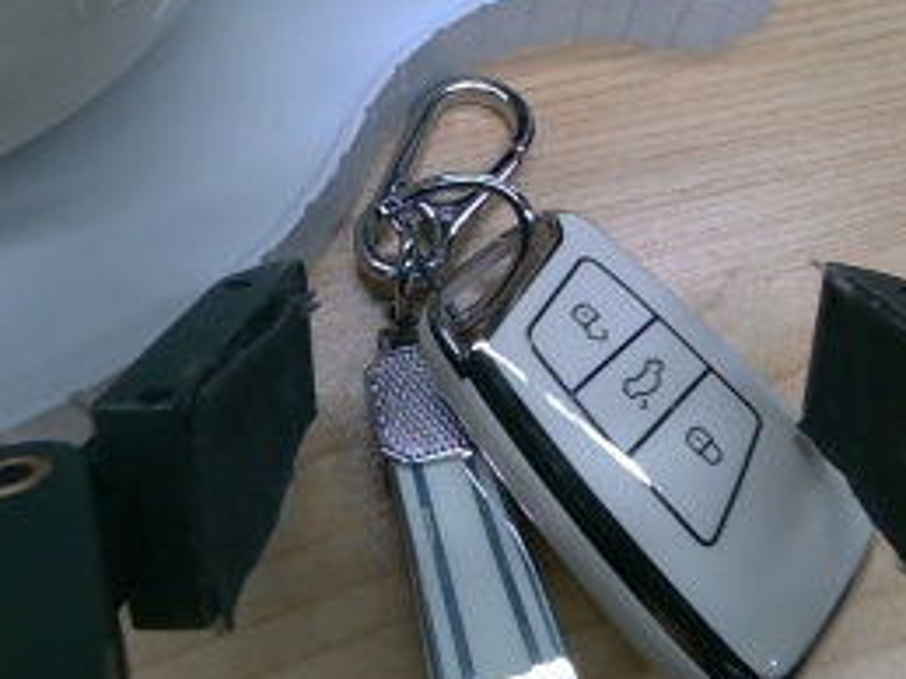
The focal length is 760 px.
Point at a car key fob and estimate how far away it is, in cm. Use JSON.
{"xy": [676, 488], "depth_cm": 9.3}
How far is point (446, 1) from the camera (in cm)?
13.8
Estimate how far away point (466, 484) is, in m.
0.10
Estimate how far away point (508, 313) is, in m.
0.10
